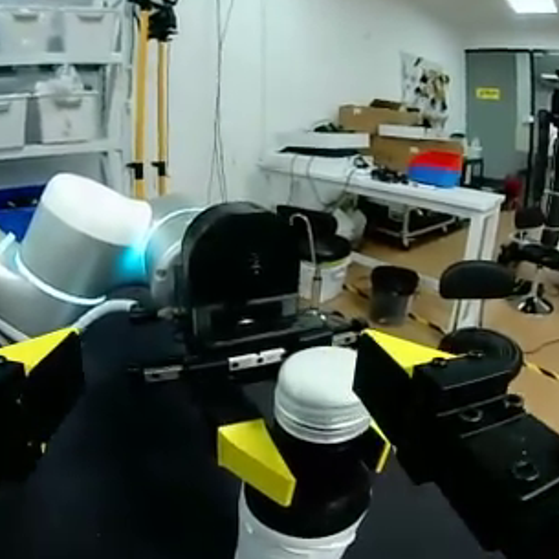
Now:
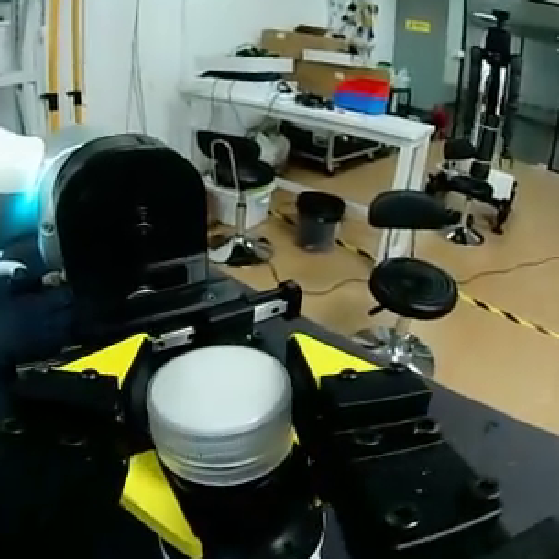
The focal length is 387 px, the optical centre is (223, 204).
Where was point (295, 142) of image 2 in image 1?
[372, 216]
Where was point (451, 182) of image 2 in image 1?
[523, 251]
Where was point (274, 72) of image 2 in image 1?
[350, 147]
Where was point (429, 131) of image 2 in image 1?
[499, 200]
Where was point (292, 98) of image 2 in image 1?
[368, 172]
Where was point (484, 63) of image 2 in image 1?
[552, 126]
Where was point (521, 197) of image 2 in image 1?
out of view
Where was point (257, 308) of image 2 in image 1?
[334, 337]
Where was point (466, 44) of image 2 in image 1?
[535, 108]
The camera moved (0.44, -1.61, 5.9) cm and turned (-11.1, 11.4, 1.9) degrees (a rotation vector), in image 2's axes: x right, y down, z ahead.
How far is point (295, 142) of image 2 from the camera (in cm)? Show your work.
In image 1: (372, 216)
Lens distortion: too large to triangulate
Depth ≈ 329.6 cm
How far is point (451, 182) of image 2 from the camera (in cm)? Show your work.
In image 1: (523, 251)
Lens distortion: too large to triangulate
Depth ≈ 231.5 cm
